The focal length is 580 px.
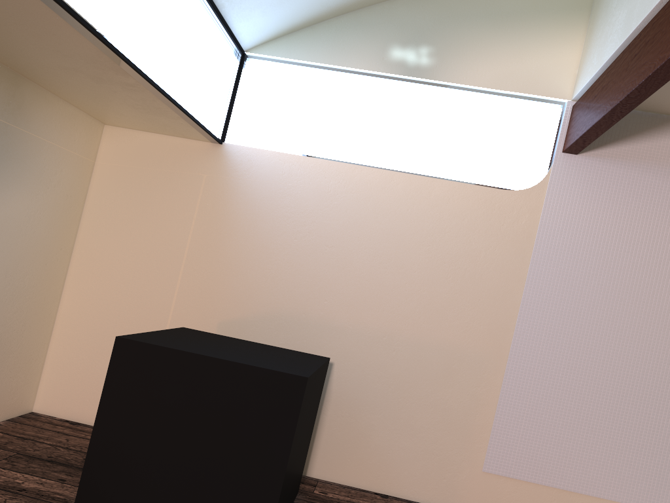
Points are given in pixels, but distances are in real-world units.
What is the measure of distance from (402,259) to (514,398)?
1054mm

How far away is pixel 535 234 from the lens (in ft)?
11.3

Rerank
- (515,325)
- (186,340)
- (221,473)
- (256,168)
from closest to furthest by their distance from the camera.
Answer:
1. (221,473)
2. (186,340)
3. (515,325)
4. (256,168)

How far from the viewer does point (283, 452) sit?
2.45 metres

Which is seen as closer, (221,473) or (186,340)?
(221,473)

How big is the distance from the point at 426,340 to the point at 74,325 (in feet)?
7.34

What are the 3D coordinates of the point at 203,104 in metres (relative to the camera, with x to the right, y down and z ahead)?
(-0.77, -1.00, 3.41)

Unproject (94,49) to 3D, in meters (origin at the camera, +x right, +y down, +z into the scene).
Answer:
(-0.97, -0.91, 2.35)

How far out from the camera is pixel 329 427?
140 inches

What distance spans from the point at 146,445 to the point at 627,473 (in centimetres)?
267

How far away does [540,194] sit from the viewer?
346cm

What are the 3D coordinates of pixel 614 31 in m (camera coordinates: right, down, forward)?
(1.40, -1.22, 2.91)

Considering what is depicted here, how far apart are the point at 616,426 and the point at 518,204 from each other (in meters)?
1.41

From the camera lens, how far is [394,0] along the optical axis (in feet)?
12.1

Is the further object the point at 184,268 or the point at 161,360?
the point at 184,268

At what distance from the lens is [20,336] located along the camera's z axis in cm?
343

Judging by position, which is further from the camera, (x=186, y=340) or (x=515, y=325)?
(x=515, y=325)

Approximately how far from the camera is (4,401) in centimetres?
344

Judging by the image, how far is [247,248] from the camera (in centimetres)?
363

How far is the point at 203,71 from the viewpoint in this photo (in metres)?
3.30

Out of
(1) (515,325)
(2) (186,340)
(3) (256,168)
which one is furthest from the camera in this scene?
(3) (256,168)

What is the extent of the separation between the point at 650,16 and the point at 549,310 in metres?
1.62

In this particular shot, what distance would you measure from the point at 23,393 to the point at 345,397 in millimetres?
1998
